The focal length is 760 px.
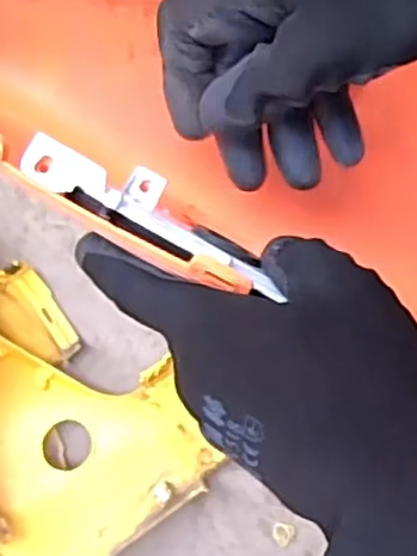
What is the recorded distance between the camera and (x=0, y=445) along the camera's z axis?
676mm

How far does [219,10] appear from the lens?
0.266m

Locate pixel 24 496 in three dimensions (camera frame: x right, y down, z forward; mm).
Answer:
(-146, 174, 662)

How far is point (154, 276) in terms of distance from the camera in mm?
274

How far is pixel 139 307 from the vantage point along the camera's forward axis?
0.275m

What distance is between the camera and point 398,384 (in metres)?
0.232

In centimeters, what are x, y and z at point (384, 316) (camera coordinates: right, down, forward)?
(5.8, 1.2, 24.9)

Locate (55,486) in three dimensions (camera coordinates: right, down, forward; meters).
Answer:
(-0.122, 0.168, 0.665)

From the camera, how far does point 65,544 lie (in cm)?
64.6

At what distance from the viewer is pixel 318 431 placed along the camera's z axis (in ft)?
0.745

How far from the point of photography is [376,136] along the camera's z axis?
1.125ft

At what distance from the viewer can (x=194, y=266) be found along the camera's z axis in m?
0.265
